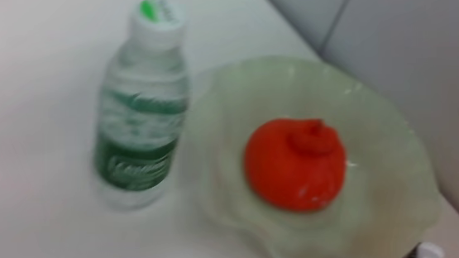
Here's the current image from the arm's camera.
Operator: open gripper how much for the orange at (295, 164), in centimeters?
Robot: 8.7cm
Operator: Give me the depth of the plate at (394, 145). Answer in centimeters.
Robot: 46.2cm
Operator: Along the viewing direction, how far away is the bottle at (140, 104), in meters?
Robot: 0.316m
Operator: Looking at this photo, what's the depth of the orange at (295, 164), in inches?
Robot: 15.9in
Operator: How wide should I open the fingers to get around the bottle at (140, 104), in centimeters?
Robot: 5.7cm
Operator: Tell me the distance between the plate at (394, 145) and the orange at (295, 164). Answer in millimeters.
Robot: 112mm
